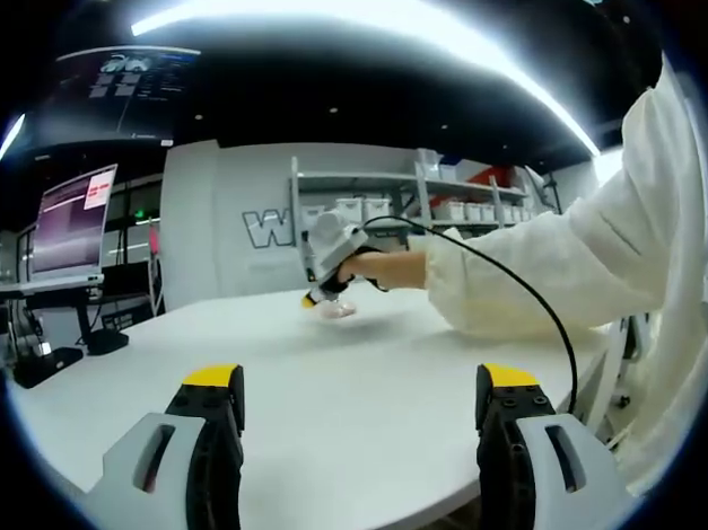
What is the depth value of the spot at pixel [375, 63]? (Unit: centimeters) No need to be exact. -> Somewhere near 183cm.
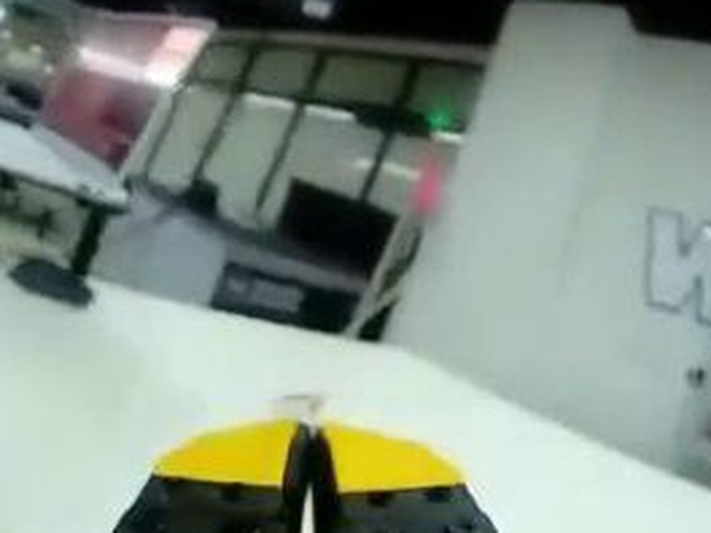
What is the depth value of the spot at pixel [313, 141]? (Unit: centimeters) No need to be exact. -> Somewhere near 441cm.
